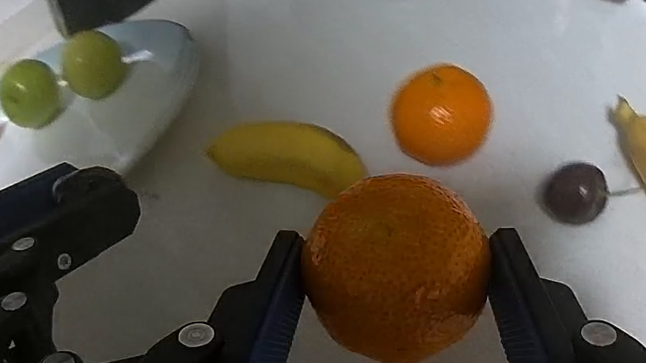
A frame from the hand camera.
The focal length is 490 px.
Q1. A curtain drawn across the picture starting from the left side would cover which first, the orange at x=394, y=266 or the dark wrinkled fruit at x=575, y=195?
A1. The orange

Q2. Coming at the dark wrinkled fruit at x=575, y=195 from the side opposite the orange at x=394, y=266: is that the left or right in the camera image?
A2. Right

